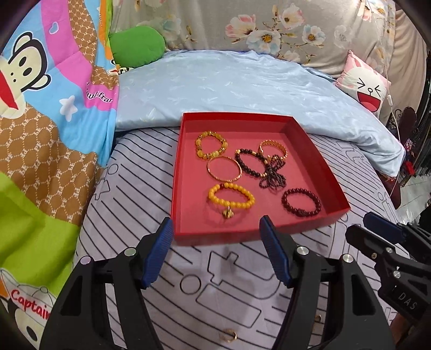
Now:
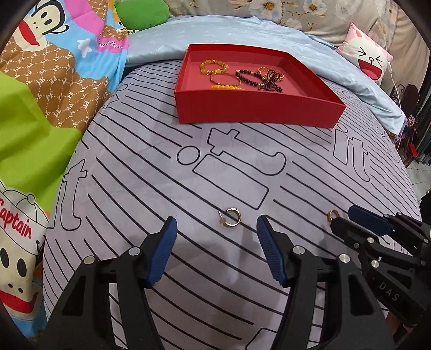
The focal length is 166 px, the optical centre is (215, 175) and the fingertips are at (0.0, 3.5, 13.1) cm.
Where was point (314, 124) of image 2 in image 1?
[315, 228]
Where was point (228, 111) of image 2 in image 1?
[227, 236]
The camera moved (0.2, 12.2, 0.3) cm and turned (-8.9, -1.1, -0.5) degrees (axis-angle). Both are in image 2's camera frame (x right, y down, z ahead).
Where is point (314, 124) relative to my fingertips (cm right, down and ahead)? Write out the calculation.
Match in image 1: (315, 228)
Lens distortion: too large to triangulate
Depth ~ 20.7 cm
Right of the camera ~ 14.8 cm
Down from the camera ~ -7.5 cm
From the fingertips = (right, down, depth) - fingertips = (14.8, -7.5, 20.7) - (0.0, 3.5, 13.1) = (14.8, -11.0, 7.6) cm
Between the fingers? no
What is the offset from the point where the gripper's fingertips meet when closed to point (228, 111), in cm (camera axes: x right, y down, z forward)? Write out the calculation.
Match in image 1: (227, 236)
Lens distortion: too large to triangulate
Depth ~ 18.7 cm
Right of the camera ~ 1.5 cm
Down from the camera ~ -7.6 cm
From the fingertips = (right, down, depth) - fingertips = (1.5, -7.6, 18.7) - (0.0, 3.5, 13.1) = (1.5, -11.1, 5.6) cm
Between the fingers? no
